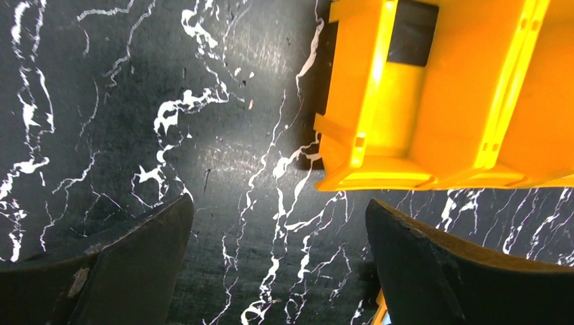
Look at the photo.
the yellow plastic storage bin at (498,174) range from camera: 0.290 m
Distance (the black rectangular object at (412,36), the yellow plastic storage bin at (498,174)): 0.162 m
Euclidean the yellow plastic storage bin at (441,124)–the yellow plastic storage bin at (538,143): 0.119 m
